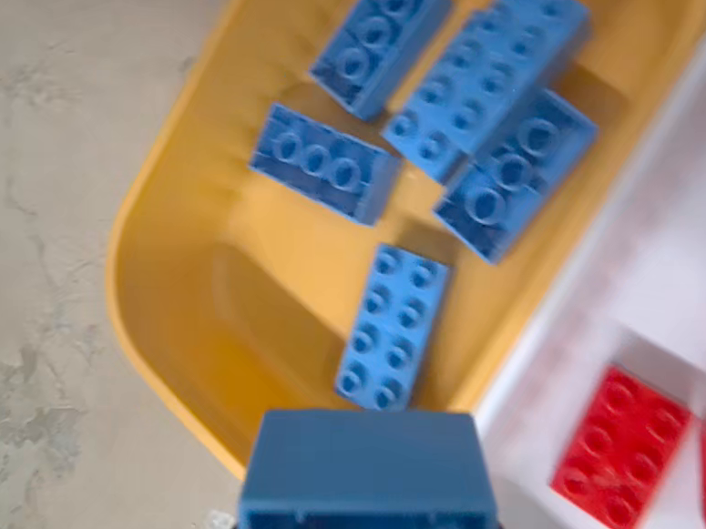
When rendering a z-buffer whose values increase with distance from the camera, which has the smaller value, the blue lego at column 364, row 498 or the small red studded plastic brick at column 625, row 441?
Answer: the blue lego
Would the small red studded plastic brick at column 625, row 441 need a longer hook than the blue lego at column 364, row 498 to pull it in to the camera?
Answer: yes
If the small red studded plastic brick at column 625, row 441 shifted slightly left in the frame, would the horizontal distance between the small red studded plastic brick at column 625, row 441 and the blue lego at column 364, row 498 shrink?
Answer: yes
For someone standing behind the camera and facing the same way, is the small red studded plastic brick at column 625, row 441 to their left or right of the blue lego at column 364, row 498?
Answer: right
